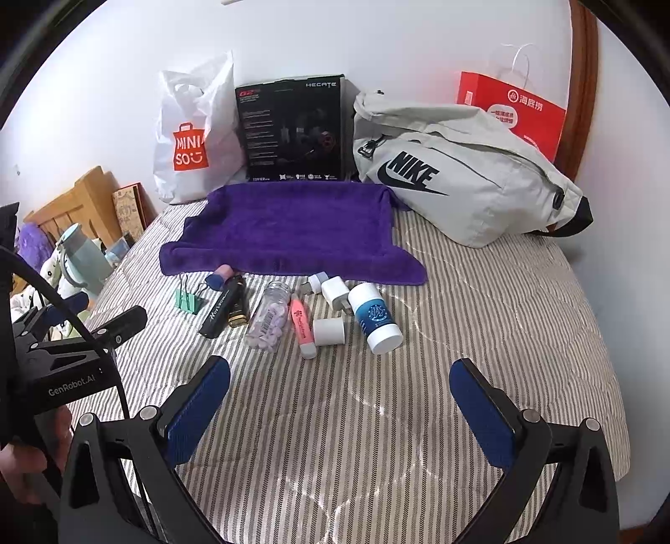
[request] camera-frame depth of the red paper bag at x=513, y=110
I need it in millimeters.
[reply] 322 millimeters
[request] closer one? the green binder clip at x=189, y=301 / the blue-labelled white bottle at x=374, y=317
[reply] the blue-labelled white bottle
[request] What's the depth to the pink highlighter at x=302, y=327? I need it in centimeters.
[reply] 27.9 centimeters
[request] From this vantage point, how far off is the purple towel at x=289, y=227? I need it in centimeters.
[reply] 41.1 centimeters
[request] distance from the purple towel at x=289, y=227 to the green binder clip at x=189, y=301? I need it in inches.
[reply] 7.8 inches
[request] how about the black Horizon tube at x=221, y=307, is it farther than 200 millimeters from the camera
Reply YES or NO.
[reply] YES
